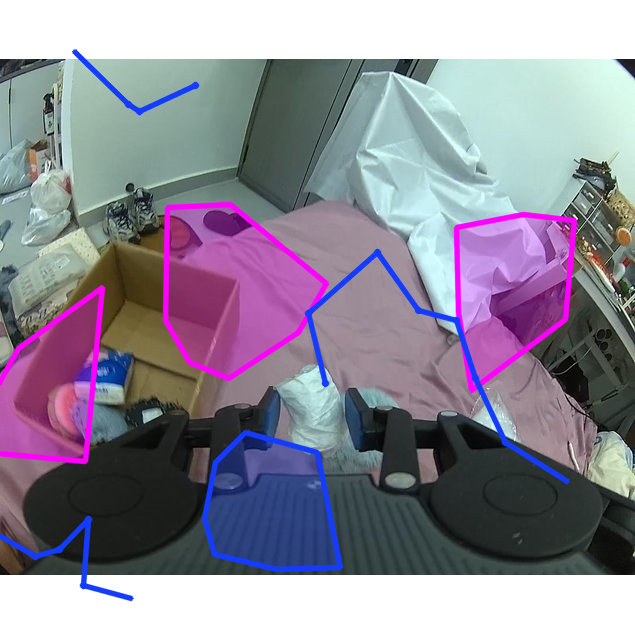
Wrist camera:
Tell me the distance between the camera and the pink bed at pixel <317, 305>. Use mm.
I'd say 415mm.

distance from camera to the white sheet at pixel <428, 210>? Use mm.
636mm or so.

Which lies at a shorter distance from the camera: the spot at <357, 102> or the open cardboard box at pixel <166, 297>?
The open cardboard box at pixel <166, 297> is the nearer one.

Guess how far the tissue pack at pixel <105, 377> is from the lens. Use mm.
216mm, roughly.

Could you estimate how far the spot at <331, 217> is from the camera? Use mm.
Roughly 576mm.

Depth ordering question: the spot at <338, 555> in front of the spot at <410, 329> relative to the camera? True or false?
true

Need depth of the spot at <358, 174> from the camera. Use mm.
Approximately 598mm.

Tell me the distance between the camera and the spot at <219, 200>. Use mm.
The camera is 1315mm from the spot at <219, 200>.

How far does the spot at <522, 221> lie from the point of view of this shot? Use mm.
The camera is 567mm from the spot at <522, 221>.

